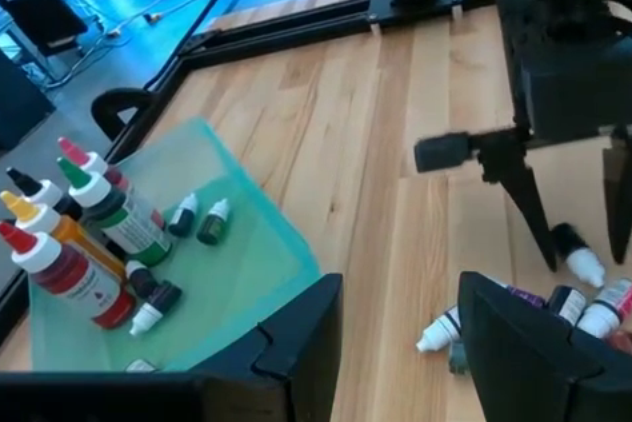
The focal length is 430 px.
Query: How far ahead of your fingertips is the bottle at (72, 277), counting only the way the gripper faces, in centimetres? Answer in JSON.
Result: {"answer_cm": 18.7}
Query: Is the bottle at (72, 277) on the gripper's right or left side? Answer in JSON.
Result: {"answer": "left"}
